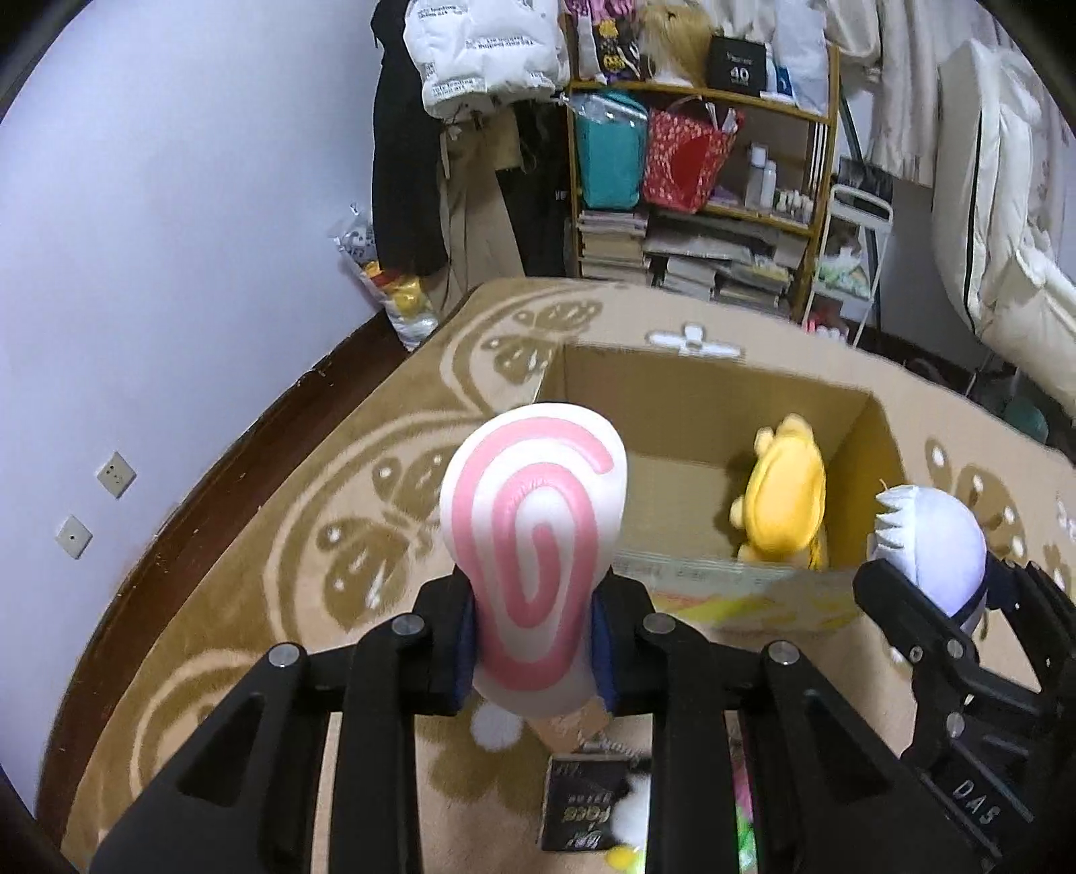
How wide is the pink plastic-wrapped roll located at [536, 487], so I know how far to open the claw? I need it in cm. Return JSON. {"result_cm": 4}
Not the pixel distance, the real one: how far is the yellow plush located at [779, 511] from the cardboard box located at [685, 417]? I need it in cm. Return JSON. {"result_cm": 10}
Can you tell me whether the yellow plush located at [779, 511] or the pink plastic-wrapped roll located at [536, 487] is closer to the camera? Return JSON. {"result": "pink plastic-wrapped roll"}
